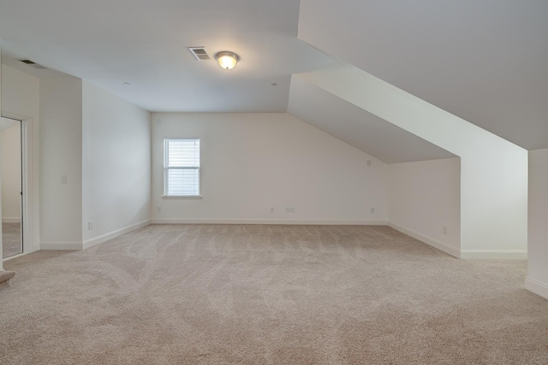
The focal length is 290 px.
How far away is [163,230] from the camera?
5988 millimetres

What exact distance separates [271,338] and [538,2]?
2.46 m

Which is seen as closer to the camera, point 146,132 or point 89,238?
point 89,238

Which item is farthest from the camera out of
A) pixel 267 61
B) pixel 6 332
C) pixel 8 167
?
pixel 8 167

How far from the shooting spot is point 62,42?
3.22 meters

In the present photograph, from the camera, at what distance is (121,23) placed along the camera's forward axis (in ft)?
9.12

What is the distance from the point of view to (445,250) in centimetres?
428

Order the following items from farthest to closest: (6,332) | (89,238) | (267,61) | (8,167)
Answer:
(8,167)
(89,238)
(267,61)
(6,332)

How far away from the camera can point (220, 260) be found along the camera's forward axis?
3.87 m

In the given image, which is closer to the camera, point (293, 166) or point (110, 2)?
point (110, 2)

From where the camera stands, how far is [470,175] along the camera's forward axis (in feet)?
12.9

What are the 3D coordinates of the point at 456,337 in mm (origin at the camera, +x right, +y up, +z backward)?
(1268, -1075, -2010)

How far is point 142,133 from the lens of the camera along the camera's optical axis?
6414 mm

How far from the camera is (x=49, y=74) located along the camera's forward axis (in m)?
4.27

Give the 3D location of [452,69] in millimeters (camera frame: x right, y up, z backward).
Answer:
(1411, 893, -2289)

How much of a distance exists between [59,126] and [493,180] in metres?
6.36

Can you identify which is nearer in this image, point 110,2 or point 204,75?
point 110,2

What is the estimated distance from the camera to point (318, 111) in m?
5.36

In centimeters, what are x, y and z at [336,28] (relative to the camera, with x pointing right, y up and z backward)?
(55, 134, -253)

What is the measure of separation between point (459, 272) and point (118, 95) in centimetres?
603

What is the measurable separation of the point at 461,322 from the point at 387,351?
81 cm

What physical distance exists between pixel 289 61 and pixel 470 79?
2.11m

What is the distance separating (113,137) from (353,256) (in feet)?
15.0
